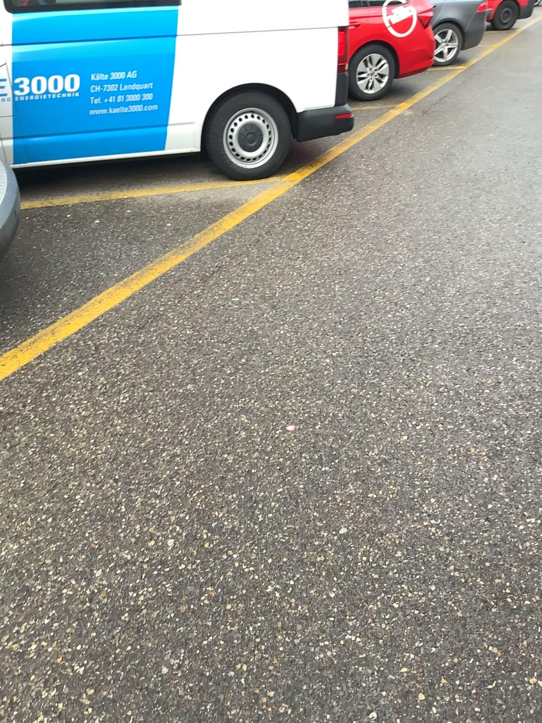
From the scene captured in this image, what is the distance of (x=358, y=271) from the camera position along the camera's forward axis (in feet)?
11.2

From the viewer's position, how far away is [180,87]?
4.26 metres

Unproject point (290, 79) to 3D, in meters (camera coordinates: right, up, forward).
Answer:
(0.16, 2.07, 4.53)

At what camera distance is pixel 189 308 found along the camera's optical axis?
121 inches

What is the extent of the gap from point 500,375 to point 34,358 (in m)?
2.01

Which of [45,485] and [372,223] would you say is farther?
[372,223]

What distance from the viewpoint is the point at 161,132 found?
4367 millimetres

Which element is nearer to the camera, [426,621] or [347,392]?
[426,621]

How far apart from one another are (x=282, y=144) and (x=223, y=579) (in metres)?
3.82

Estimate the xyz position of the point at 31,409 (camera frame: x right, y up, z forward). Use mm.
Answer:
(-937, -219, 2354)

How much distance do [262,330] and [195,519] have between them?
119cm

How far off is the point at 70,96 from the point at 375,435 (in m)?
3.27

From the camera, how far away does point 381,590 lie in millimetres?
1661

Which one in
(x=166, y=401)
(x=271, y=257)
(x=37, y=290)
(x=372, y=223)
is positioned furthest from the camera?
(x=372, y=223)

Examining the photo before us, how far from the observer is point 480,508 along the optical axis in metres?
1.90

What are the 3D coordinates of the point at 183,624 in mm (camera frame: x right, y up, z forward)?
(-228, -715, 1586)

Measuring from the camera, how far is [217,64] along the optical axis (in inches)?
169

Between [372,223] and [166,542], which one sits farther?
[372,223]

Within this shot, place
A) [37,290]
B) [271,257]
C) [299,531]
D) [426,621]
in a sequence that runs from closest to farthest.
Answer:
1. [426,621]
2. [299,531]
3. [37,290]
4. [271,257]

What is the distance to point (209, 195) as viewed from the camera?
4.52 metres

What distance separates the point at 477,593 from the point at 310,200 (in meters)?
3.27

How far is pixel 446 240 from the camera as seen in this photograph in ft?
12.2

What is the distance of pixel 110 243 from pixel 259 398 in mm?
1887
